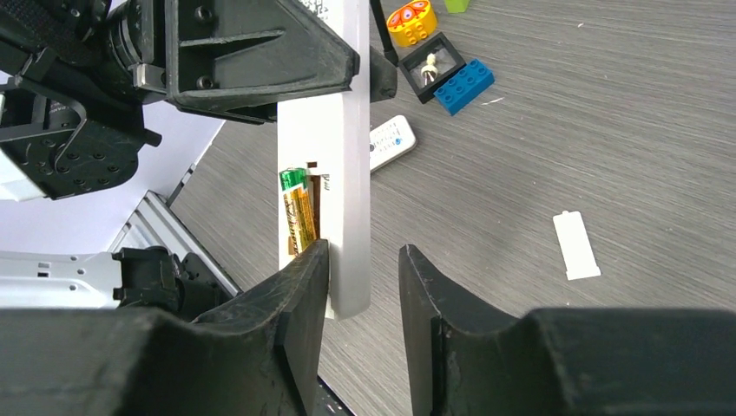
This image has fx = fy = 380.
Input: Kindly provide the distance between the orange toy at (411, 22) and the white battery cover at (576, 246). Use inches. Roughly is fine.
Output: 14 inches
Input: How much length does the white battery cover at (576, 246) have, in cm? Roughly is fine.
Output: 6 centimeters
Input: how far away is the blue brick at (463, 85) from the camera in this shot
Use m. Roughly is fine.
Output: 0.44 meters
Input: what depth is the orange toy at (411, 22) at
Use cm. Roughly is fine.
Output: 49 centimeters
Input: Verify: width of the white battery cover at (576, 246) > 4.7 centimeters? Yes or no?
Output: no
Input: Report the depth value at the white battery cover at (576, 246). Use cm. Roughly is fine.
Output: 34 centimeters
